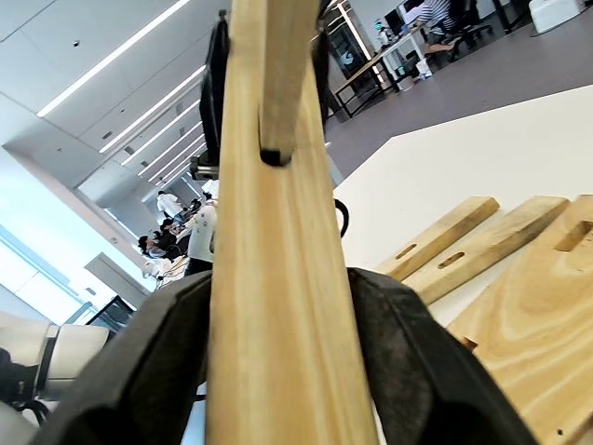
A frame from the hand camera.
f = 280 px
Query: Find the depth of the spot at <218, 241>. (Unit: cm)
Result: Depth: 8.2 centimetres.
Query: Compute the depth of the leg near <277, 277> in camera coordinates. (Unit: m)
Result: It's 0.077 metres away.
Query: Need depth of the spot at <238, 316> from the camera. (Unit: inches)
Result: About 2.8 inches.
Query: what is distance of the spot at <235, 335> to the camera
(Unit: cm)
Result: About 6.9 centimetres.
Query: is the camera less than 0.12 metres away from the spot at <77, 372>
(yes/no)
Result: no
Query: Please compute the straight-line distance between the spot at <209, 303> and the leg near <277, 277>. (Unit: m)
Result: roughly 0.022 metres
